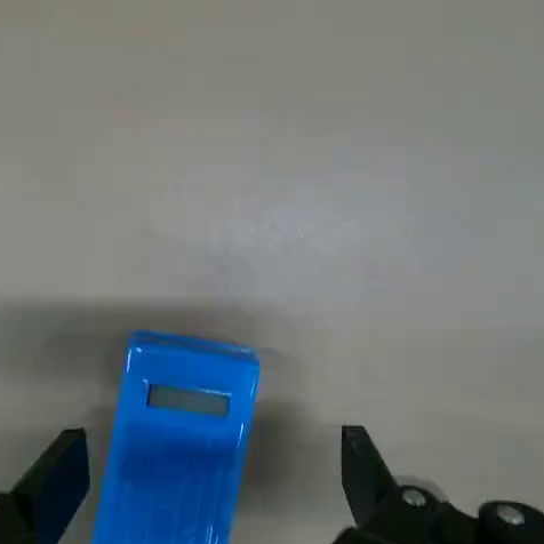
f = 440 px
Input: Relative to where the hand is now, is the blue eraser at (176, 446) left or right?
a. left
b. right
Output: a
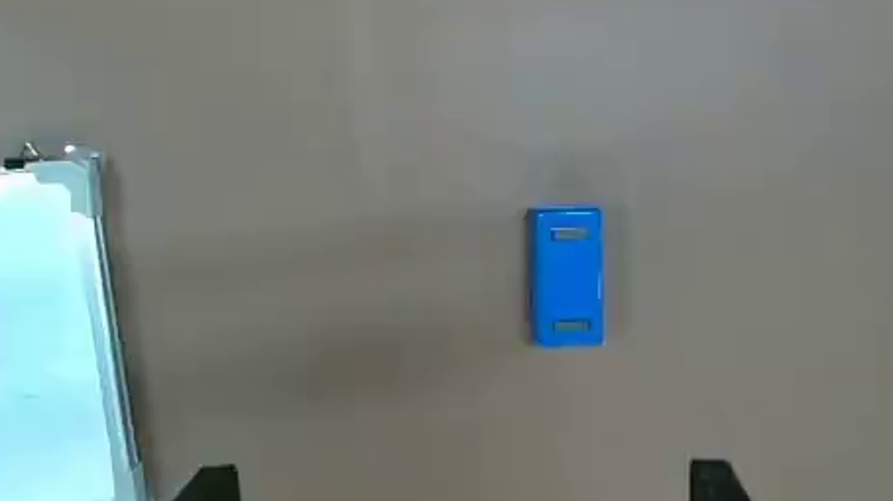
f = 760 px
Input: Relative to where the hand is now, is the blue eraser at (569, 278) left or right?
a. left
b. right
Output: b
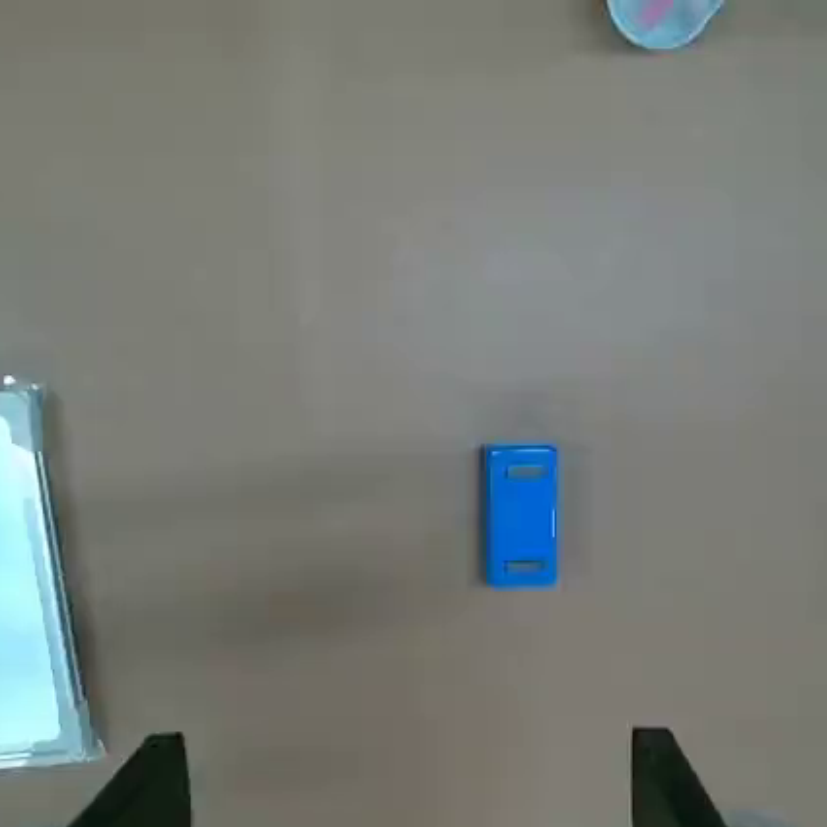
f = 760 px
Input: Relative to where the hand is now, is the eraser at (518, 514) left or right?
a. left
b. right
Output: b
